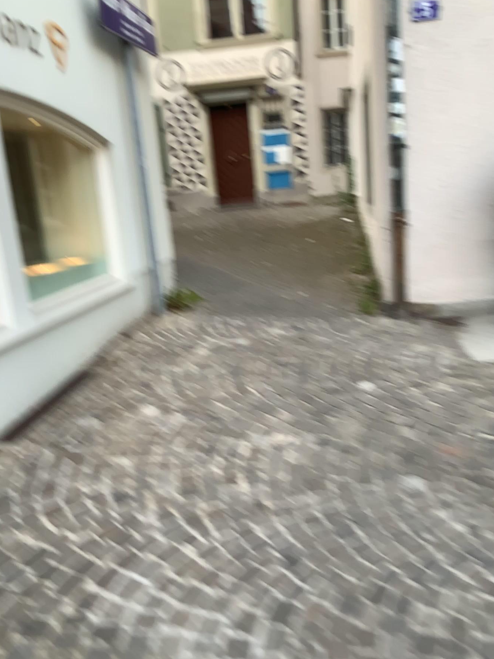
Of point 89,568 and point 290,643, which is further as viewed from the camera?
point 89,568

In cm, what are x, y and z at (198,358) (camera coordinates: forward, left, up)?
(434, 36, -22)

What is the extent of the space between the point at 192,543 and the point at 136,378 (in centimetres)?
184

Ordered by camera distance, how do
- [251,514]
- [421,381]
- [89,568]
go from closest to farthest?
[89,568] → [251,514] → [421,381]

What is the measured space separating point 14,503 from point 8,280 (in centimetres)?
138

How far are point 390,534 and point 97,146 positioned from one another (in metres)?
3.77

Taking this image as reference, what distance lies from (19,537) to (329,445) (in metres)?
1.51

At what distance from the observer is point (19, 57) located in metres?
3.52

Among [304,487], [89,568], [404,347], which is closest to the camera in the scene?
[89,568]

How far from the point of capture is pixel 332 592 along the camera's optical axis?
6.68 feet

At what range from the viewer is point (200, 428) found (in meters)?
3.25

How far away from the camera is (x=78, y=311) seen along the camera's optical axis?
165 inches

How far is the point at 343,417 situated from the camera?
10.9 ft

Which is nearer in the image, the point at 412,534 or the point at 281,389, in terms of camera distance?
the point at 412,534

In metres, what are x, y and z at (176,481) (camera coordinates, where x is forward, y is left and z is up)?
(2.74, 0.33, -0.71)

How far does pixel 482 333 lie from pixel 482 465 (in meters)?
2.05

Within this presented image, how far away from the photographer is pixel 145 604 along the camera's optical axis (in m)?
2.02

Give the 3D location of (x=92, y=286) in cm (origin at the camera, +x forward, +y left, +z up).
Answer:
(465, 122, 34)

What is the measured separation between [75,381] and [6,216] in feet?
3.93

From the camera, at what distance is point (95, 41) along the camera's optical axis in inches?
184

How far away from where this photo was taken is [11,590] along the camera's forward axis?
2101 millimetres

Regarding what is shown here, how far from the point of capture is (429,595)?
2015 mm

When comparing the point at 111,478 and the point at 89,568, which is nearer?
the point at 89,568
